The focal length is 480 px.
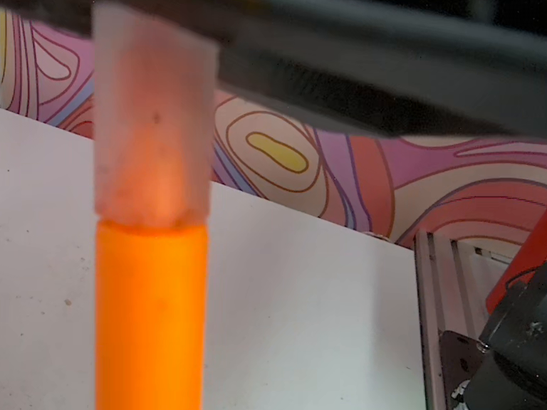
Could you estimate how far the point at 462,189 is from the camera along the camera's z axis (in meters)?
0.712

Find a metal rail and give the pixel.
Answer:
(433, 329)

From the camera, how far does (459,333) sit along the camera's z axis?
547 mm

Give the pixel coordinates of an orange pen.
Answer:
(149, 390)

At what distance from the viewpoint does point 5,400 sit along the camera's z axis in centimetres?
31.7

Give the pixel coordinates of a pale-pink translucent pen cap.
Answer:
(154, 116)

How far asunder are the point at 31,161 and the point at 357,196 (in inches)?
18.13

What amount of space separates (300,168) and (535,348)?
40.6 centimetres

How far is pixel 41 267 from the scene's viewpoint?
0.442 metres

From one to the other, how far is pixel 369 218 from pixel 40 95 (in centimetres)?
56.0

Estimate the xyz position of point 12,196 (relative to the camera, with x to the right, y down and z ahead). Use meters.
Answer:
(-0.316, -0.011, 0.524)

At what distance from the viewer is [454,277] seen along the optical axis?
654 millimetres

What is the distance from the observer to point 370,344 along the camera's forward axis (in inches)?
19.87

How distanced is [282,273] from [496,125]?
504 millimetres

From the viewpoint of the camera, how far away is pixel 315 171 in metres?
0.731

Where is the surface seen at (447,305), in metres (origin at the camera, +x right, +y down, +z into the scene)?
(0.180, 0.105, 0.600)

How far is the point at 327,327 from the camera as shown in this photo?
506mm
